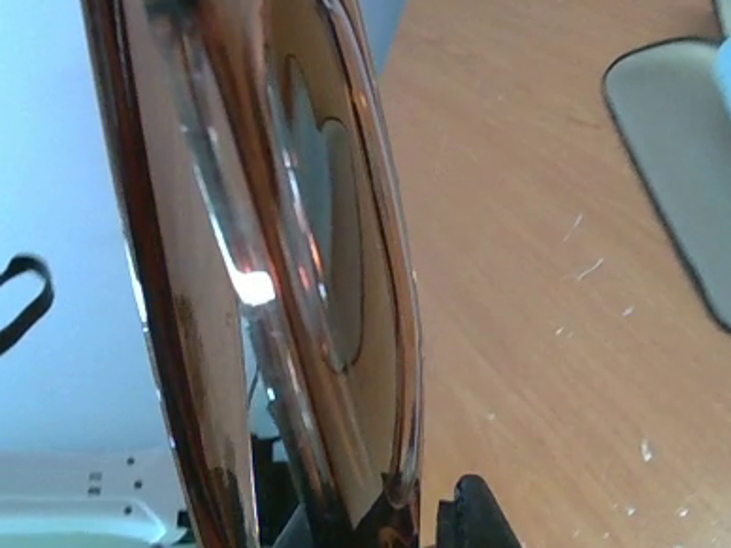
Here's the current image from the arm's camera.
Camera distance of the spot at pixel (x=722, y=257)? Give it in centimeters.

Its depth is about 27.5 centimeters.

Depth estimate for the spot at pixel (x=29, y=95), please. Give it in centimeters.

Estimated at 68.5 centimeters.

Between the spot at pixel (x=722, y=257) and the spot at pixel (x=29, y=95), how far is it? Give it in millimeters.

Estimated: 627 millimeters.

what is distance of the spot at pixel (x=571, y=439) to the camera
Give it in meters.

Roughly 0.400 meters.

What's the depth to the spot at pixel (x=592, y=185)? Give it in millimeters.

That's 407 millimeters.

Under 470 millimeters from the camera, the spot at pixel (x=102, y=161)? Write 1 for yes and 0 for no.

0

